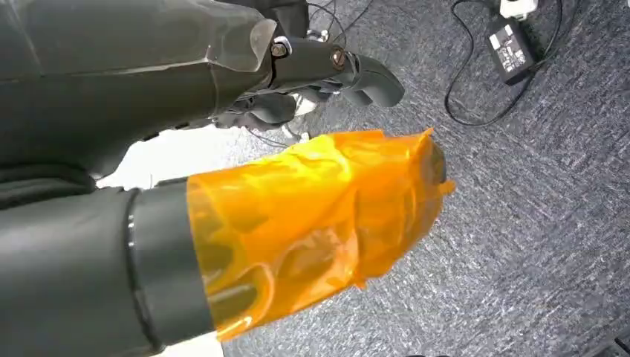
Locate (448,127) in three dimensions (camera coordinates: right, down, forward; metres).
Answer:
(0.229, -0.094, 0.569)

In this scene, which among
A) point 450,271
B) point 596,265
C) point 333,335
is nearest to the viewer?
point 596,265

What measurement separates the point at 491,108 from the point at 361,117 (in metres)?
0.29

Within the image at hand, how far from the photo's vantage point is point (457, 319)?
53.7cm

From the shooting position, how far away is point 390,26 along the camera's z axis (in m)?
0.69

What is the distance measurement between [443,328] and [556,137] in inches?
14.08

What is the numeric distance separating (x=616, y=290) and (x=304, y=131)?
0.70 meters

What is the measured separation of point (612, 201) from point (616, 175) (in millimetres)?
31

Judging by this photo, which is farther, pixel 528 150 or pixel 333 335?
pixel 333 335

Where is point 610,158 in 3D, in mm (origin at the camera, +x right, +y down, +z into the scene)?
(361, -27, 392)

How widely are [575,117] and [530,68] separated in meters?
0.09

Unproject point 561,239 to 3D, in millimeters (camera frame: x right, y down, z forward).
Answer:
(329, 80, 430)

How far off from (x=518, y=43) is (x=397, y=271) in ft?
1.44

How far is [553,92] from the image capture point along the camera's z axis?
44.2cm

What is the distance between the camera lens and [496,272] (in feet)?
1.62

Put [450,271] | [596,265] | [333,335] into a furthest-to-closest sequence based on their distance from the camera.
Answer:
[333,335]
[450,271]
[596,265]

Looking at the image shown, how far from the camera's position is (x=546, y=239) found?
1.455ft

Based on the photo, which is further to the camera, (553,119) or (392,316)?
(392,316)

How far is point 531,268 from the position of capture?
0.46m

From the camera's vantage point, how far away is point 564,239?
427 millimetres

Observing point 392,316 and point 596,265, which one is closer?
point 596,265

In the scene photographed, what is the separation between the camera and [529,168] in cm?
46.3

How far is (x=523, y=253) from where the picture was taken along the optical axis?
0.47 metres
